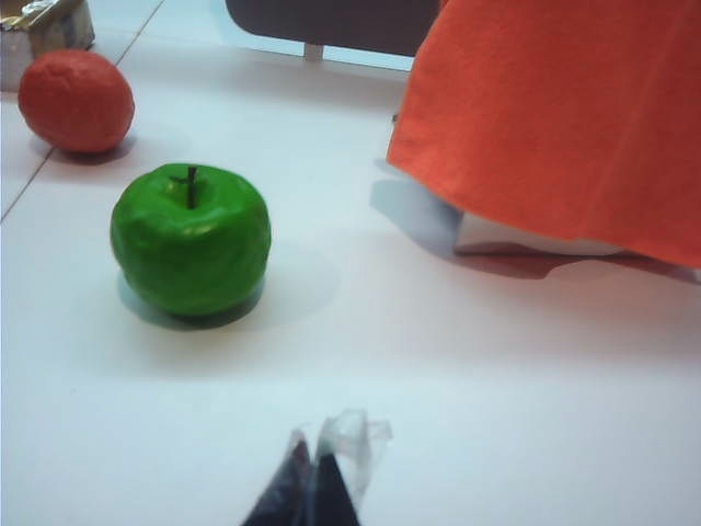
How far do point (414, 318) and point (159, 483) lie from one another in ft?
0.532

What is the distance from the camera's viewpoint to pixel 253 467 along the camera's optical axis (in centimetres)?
22.0

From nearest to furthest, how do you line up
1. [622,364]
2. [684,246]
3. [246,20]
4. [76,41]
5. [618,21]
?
[618,21] < [622,364] < [684,246] < [76,41] < [246,20]

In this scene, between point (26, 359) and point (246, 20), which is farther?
point (246, 20)

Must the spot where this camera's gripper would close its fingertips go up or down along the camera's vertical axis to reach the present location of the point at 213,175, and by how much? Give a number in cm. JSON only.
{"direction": "up", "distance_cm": 8.4}

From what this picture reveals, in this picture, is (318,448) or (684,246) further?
(684,246)

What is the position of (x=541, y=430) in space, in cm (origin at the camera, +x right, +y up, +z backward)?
(9.4, -8.6, -25.8)

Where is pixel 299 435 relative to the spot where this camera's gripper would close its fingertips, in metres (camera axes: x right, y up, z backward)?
(-0.019, -0.043, -0.140)

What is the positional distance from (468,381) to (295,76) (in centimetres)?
41.8

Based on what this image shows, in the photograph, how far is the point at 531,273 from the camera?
357 mm

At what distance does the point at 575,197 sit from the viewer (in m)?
0.305

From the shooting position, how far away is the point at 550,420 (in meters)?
0.264

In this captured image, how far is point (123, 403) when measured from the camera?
23.3 centimetres

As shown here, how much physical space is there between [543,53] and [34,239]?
0.316 metres

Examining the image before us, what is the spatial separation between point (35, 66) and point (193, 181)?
0.590 ft

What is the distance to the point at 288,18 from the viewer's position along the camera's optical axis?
22.29 inches

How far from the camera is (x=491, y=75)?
0.283 meters

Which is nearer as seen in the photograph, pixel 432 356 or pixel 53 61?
pixel 432 356

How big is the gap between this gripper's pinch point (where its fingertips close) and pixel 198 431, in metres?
0.154

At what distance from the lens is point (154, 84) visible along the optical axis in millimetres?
488

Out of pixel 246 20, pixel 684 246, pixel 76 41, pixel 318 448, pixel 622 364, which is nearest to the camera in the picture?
pixel 318 448

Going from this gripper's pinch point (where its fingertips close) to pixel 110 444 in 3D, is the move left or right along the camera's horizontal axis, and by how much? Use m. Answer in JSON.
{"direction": "left", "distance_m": 0.099}

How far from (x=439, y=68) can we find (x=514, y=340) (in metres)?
0.171

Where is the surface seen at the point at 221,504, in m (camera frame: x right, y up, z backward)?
(-0.057, -0.099, -0.206)

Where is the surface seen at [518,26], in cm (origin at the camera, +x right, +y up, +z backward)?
(8.5, 12.8, -26.9)

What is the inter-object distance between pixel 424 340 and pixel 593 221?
148mm

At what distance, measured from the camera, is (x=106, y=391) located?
0.775 ft
